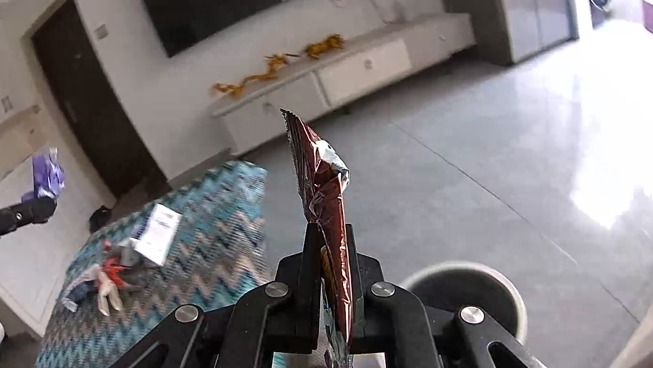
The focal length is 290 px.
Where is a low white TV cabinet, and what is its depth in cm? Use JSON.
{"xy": [347, 75], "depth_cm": 161.2}
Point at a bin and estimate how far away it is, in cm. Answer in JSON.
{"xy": [468, 290], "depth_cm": 44.4}
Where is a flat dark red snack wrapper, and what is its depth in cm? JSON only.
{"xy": [330, 196], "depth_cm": 10.0}
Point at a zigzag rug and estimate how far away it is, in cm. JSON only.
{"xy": [202, 243], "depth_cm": 41.5}
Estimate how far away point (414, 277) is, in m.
0.456
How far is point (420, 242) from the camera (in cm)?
82.4
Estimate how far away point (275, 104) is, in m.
1.562
